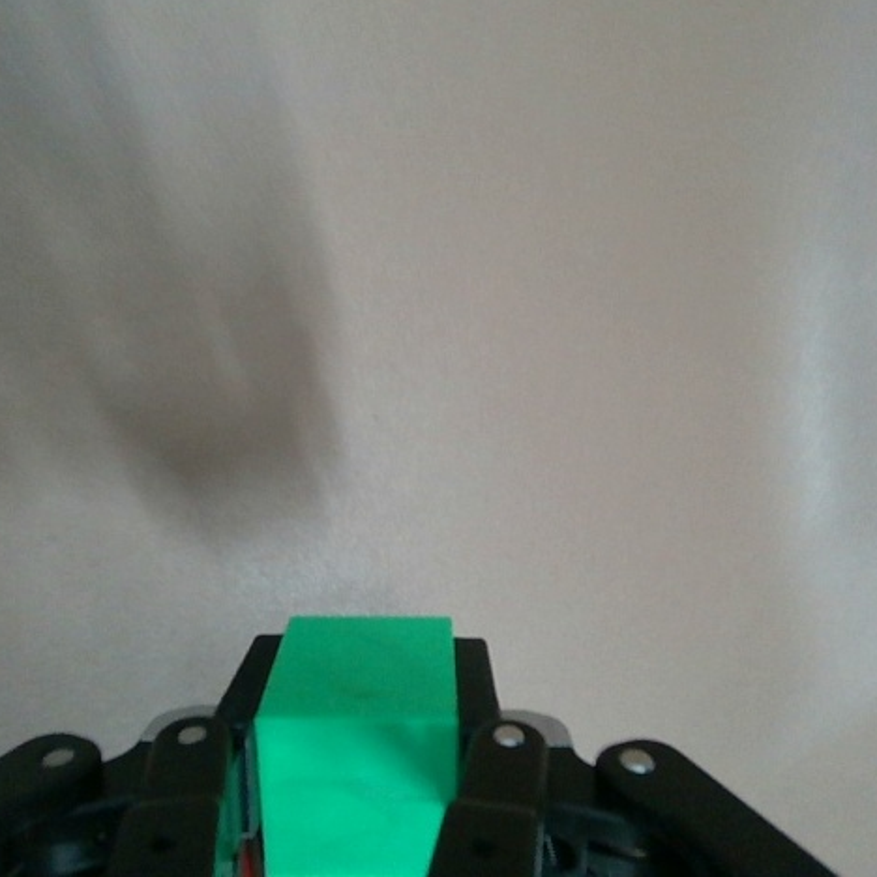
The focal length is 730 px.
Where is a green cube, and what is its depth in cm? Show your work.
Position in the image: (358, 726)
Endpoints: (257, 746), (458, 746)
Size in the image = 458 - 257 = 201 px
Real size ~ 3.4 cm
Depth = focal length * real size / size in the image = 730 * 3.4 / 201 = 12.3 cm
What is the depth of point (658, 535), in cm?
26.2
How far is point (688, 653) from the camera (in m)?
0.287
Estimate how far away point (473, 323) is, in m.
0.211
